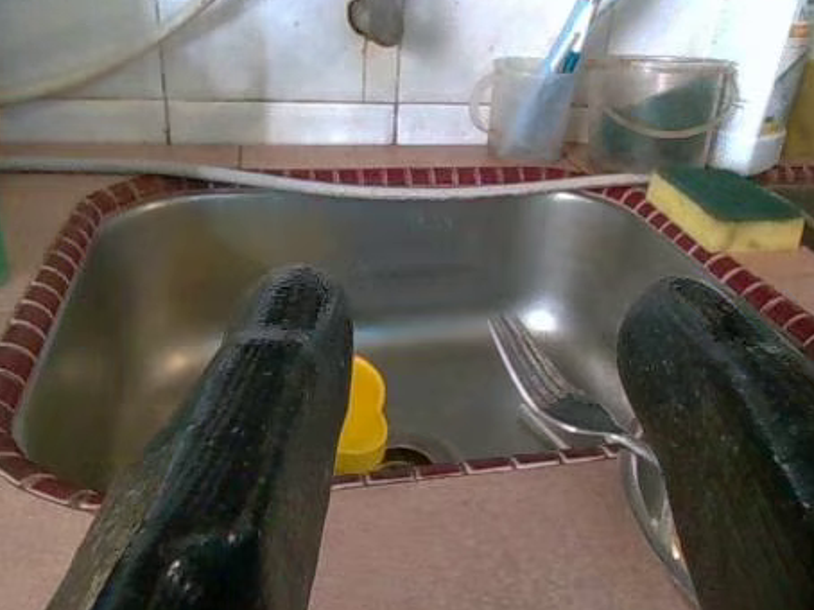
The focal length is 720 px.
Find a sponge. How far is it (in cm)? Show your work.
Position in the image: (727, 210)
Edge pixels: (646, 198), (804, 224)
Size in pixels = √((804 − 646)² + (224 − 198)²) = 160 px
Actual size ≈ 11.1 cm
Depth = focal length × actual size / size in pixels = 720 × 11.1 / 160 = 50.0 cm
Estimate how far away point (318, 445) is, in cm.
7.8
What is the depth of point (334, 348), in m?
0.089
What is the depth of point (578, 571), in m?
0.237
